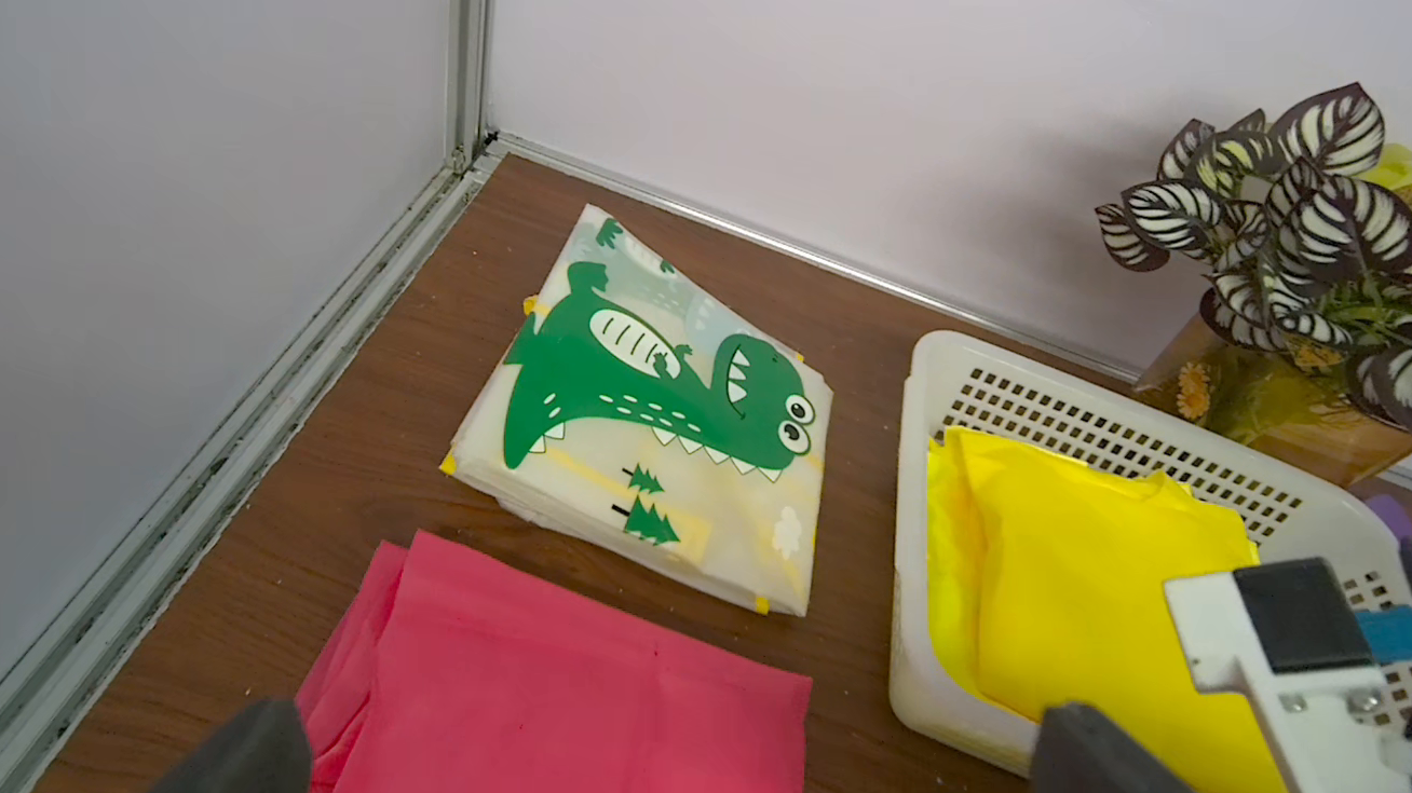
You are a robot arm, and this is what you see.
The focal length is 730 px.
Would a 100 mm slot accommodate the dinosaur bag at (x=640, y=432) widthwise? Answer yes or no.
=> no
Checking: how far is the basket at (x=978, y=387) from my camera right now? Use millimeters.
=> 540 mm
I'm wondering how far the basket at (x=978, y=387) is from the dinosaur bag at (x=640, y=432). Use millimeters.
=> 259 mm
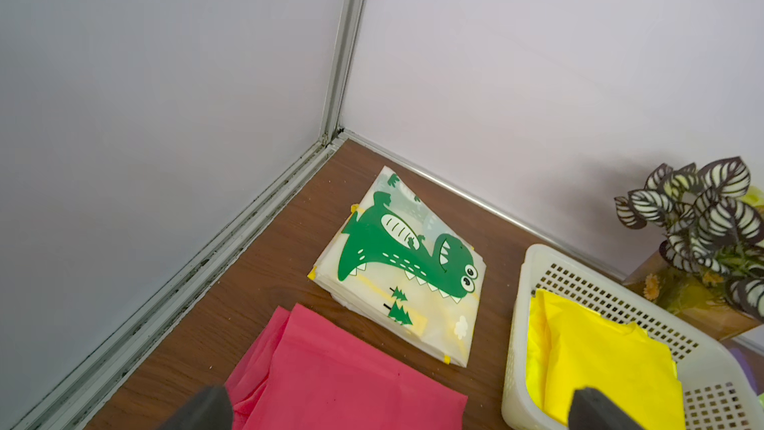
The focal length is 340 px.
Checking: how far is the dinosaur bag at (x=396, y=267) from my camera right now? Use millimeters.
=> 474 mm
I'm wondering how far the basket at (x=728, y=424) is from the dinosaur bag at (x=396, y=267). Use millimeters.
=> 495 mm
